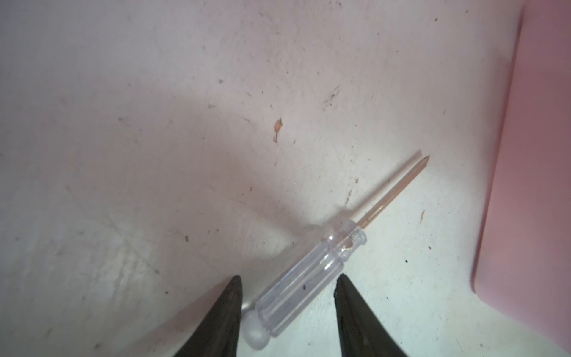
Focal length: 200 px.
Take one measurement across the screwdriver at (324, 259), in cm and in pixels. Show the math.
Physical size ≈ 15.6 cm
Edge pixels: (245, 339), (429, 155)
Apparent size = sqrt((429 - 245)^2 + (339 - 155)^2) = 260 px
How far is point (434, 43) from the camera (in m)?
0.134
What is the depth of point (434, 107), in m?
0.139
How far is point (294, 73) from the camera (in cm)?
9.9
